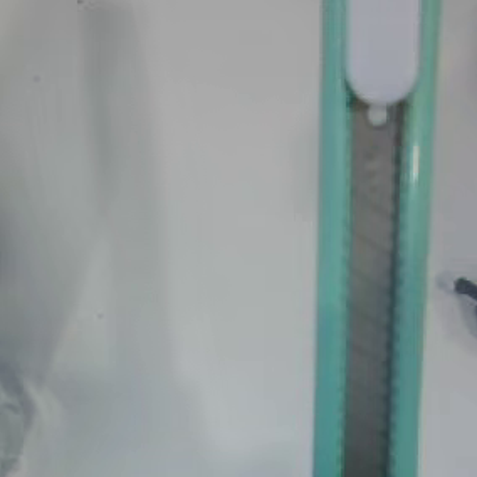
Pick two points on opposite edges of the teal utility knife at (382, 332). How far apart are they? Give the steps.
True size ≈ 1.4 cm
Edges: (318, 330), (422, 334)
Size in the image = √((422 − 318)² + (334 − 330)²) = 104 px
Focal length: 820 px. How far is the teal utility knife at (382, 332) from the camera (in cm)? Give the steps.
Distance from the camera = focal length × true size ÷ size in the image = 820 × 1.4 ÷ 104 = 11.0 cm
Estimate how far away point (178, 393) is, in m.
0.245
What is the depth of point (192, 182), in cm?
24.9
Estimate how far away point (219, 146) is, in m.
0.249
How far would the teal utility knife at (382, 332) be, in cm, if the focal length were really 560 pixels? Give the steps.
Distance from the camera = focal length × true size ÷ size in the image = 560 × 1.4 ÷ 104 = 7.5 cm
